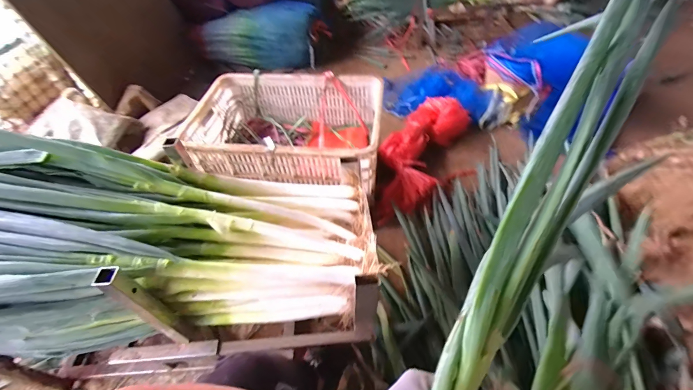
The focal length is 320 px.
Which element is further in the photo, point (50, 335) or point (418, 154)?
point (418, 154)

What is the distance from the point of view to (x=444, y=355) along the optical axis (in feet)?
0.99

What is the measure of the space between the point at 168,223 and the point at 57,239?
5.66 inches

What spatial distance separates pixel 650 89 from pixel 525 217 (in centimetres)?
152.9

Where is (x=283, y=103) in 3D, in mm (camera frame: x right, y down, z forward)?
(-206, -301, 1053)

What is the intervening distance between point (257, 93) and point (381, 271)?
778 millimetres

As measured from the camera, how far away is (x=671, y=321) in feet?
1.97

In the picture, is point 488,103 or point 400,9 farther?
point 400,9

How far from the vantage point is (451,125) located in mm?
1134

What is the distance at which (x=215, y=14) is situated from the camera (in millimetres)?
1431

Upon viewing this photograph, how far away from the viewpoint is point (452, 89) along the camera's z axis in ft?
4.29

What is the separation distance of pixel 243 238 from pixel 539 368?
18.22 inches

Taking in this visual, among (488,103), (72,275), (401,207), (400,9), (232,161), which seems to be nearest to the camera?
(72,275)

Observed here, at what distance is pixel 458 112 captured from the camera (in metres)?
1.12

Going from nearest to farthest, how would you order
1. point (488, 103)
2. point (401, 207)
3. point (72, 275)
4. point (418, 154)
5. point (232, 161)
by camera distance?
point (72, 275)
point (232, 161)
point (401, 207)
point (418, 154)
point (488, 103)

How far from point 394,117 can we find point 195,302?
39.54 inches

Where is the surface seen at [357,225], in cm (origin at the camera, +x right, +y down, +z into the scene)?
(2.3, 6.1, 64.3)

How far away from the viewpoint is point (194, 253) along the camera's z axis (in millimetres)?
554

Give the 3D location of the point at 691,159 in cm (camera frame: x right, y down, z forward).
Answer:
(80.5, -8.4, 74.5)

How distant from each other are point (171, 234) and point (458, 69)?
54.30 inches

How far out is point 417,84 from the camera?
4.489 feet

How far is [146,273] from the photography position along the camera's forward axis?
18.61 inches
